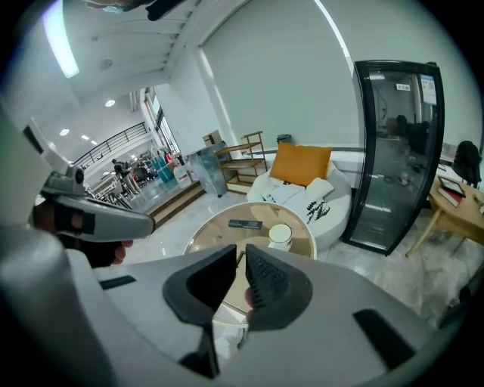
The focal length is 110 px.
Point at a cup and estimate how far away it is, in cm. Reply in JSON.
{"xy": [280, 235], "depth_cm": 33.3}
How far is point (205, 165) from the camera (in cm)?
153.7
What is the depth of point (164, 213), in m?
1.70
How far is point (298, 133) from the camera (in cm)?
115.2
